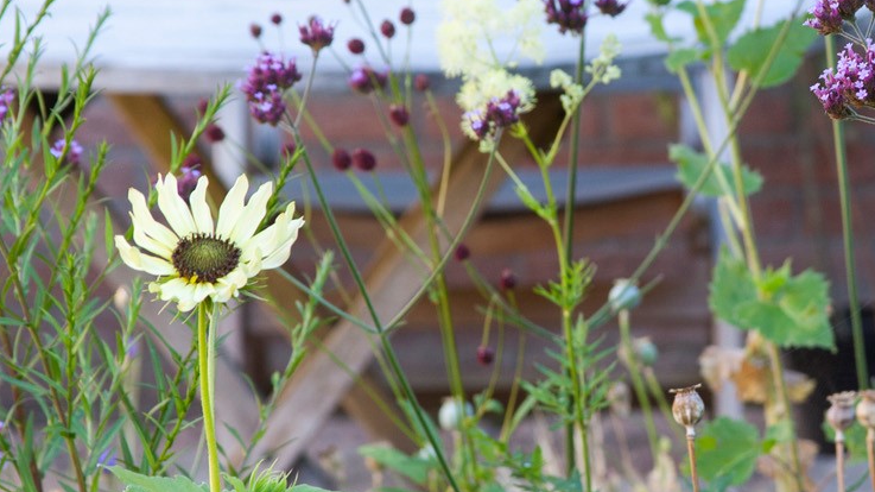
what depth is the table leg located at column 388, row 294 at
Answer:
2165 mm
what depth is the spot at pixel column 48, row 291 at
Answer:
1274 mm
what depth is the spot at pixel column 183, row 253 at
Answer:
1164 mm
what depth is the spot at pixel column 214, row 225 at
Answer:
1195 mm
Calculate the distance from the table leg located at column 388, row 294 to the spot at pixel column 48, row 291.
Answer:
893 mm
